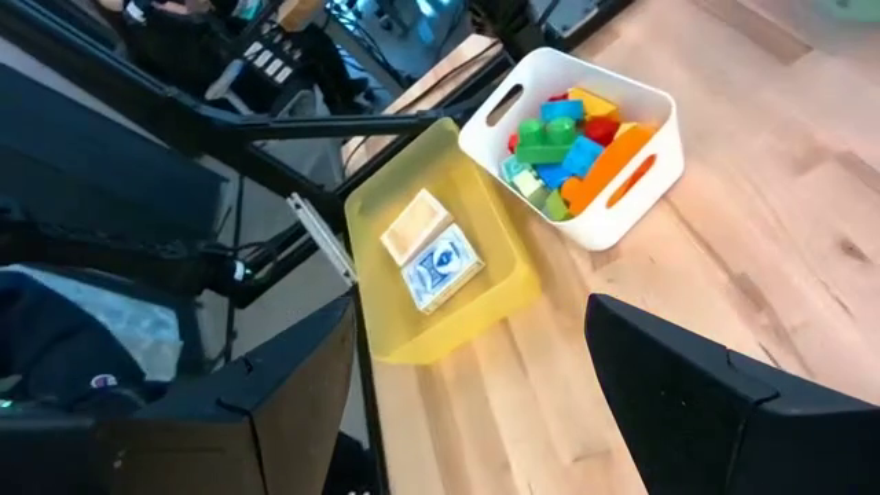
On which side of the white tub at pixel x=626, y=180 does the gripper appear in the picture, right or left?
left

In screen terms, is the white tub at pixel x=626, y=180 up or down from the yellow tray at pixel x=502, y=294?
up

How should the gripper move sideways to get away from the yellow tray at pixel x=502, y=294: to the left or to the right?
left

Moving the gripper 20 cm ahead, are its fingertips carried past the yellow tray at pixel x=502, y=294? (Y/N)
N

